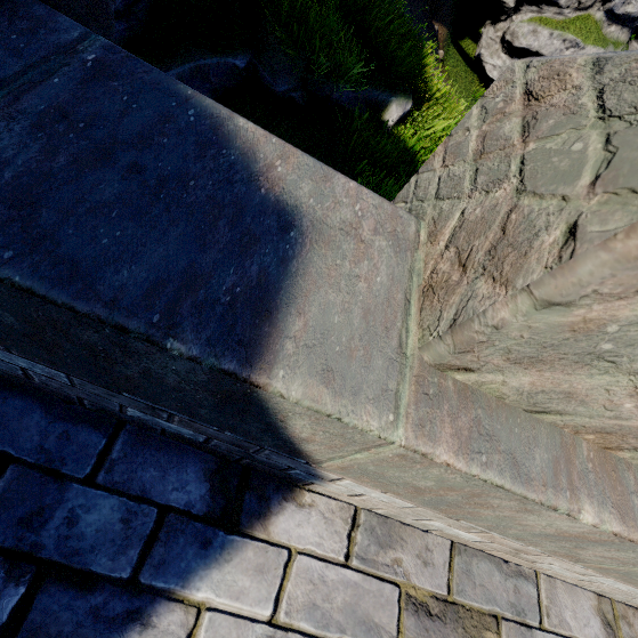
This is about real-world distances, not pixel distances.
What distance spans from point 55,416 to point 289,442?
1083 mm

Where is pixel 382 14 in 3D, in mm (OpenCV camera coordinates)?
(1042, -5019, 5972)

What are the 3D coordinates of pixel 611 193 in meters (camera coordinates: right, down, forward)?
(0.60, -0.26, 0.77)

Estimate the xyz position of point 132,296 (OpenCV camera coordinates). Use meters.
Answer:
(-0.45, -0.06, 0.87)

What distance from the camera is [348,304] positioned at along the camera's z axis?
115cm

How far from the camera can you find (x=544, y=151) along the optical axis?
102cm

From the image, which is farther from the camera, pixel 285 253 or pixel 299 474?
pixel 299 474

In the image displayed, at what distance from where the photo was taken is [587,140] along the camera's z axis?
893mm

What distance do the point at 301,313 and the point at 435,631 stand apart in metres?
1.89

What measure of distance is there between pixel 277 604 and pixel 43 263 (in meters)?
1.68

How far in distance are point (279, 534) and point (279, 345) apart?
1.23 meters

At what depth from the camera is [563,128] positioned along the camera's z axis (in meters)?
1.00

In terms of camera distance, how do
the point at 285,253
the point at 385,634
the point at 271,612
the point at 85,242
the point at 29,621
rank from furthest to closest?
the point at 385,634 → the point at 271,612 → the point at 29,621 → the point at 285,253 → the point at 85,242

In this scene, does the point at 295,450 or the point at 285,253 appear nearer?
the point at 285,253

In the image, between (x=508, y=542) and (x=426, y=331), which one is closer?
(x=426, y=331)

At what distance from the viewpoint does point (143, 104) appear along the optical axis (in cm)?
115

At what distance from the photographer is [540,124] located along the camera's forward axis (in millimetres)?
1100

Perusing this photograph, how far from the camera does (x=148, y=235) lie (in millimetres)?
954

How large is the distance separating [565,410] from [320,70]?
6446 mm

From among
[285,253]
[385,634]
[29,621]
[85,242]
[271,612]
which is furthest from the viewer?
[385,634]

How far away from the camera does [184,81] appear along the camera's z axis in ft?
16.7

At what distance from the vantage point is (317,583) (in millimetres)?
1723

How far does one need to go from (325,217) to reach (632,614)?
10.6 feet
